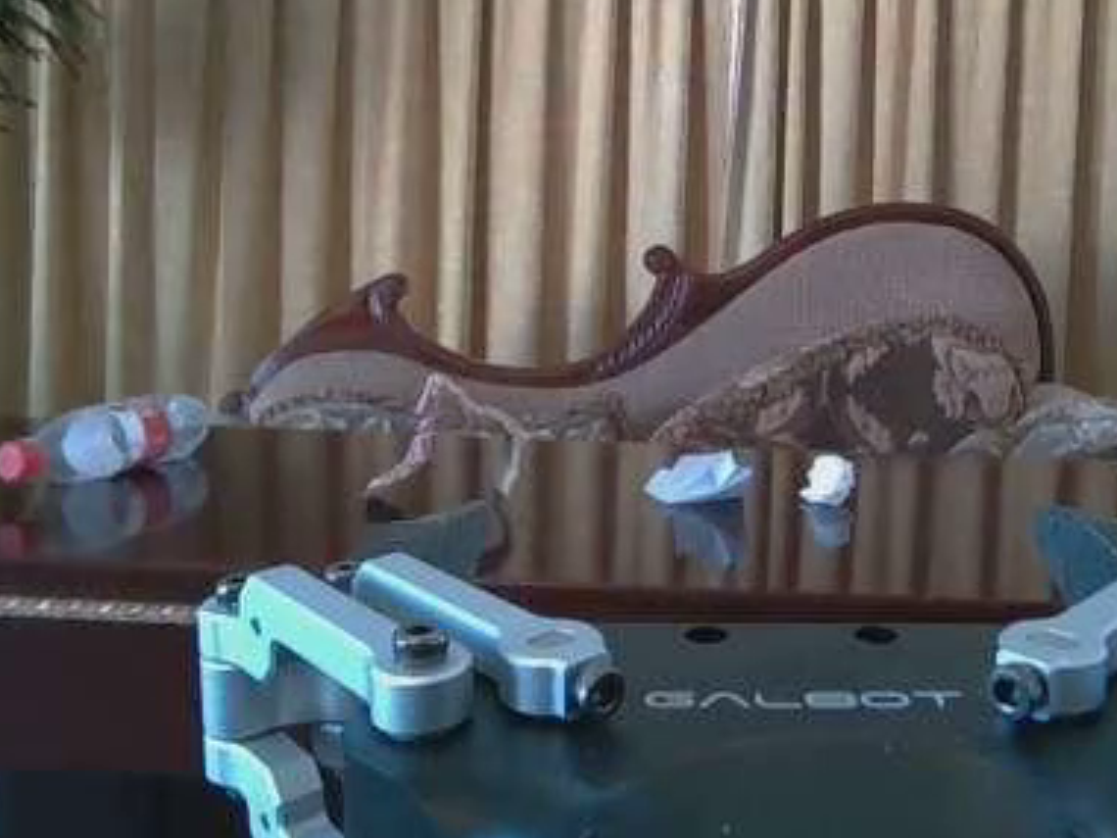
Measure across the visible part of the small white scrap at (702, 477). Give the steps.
Physical size ≈ 9.0 cm
Endpoints: (647, 482), (747, 474)
Size in the image = √((747 − 647)² + (482 − 474)²) = 100 px
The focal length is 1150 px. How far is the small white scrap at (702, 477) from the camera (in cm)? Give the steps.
Distance = focal length × physical size / size in the image = 1150 × 9.0 / 100 = 103.5 cm
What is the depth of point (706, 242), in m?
2.910
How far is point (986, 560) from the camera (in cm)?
85.1
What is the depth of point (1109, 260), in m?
2.922
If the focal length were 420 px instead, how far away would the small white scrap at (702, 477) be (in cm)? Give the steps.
Distance = focal length × physical size / size in the image = 420 × 9.0 / 100 = 37.8 cm
